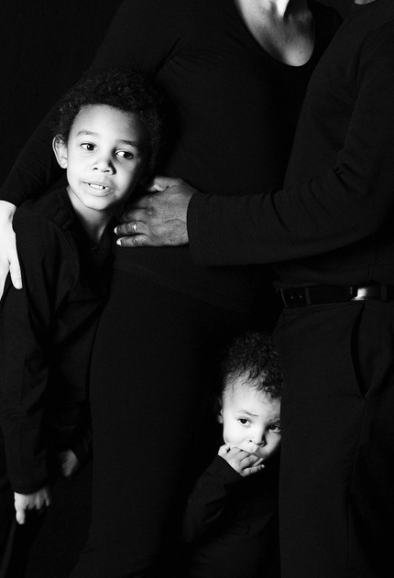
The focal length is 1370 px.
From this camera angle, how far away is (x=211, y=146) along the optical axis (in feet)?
8.20

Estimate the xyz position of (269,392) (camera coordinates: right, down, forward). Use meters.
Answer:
(0.13, 0.19, 2.49)

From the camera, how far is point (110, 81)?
2.44 m

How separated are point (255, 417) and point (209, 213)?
0.41 metres

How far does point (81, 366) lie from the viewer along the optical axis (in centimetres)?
252

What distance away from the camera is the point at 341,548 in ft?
7.43

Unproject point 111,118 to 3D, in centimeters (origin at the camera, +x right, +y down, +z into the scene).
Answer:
(-15, -30, 242)

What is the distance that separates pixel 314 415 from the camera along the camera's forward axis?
89.7 inches

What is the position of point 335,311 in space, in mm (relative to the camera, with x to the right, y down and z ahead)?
(230, 38, 2261)

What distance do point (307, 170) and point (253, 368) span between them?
400 millimetres

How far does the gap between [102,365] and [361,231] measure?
579mm

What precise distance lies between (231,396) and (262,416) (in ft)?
0.23

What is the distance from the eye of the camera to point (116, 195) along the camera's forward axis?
8.06 feet

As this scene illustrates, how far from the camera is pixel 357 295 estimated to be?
2.26 metres

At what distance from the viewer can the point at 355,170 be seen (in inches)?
84.9

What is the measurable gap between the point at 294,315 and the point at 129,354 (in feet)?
1.06

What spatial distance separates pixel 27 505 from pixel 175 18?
36.8 inches

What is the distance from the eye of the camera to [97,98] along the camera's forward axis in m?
2.43
